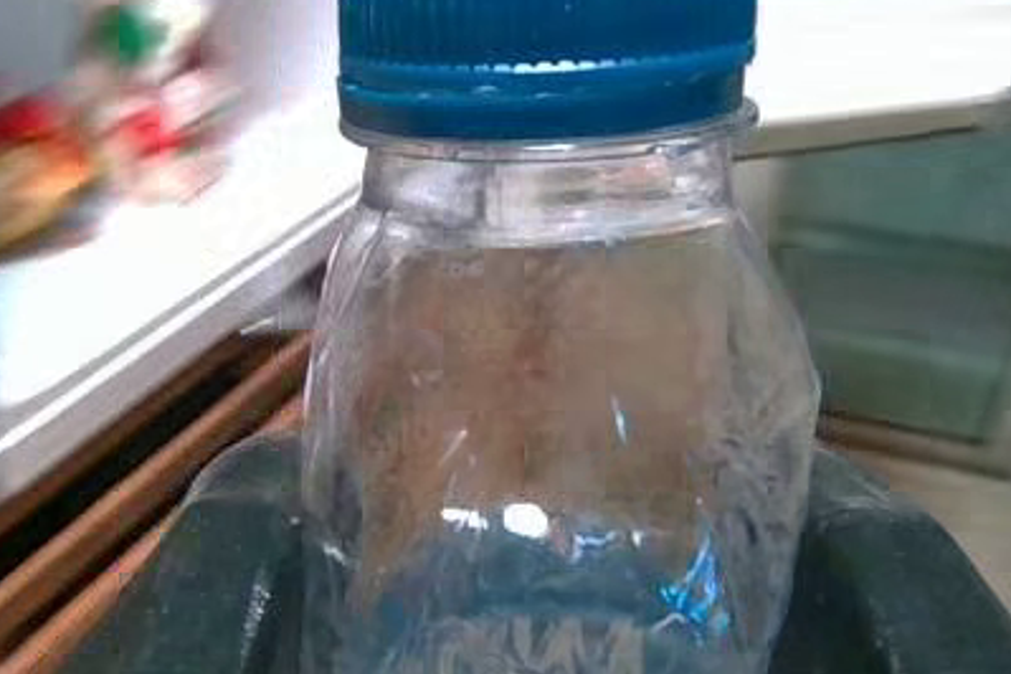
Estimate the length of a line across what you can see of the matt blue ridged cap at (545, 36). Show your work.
Actual span ≈ 2.8 cm
Edges: (340, 36), (756, 36)
Span in pixels = 756 − 340 = 416 px
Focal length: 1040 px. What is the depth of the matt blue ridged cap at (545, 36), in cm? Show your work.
Depth = focal length × actual span ÷ span in pixels = 1040 × 2.8 ÷ 416 = 7.0 cm
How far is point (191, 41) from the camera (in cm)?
51.1
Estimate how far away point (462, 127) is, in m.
0.068
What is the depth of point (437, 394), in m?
0.074
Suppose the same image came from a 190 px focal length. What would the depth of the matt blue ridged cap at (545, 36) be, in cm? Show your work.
Depth = focal length × actual span ÷ span in pixels = 190 × 2.8 ÷ 416 = 1.3 cm
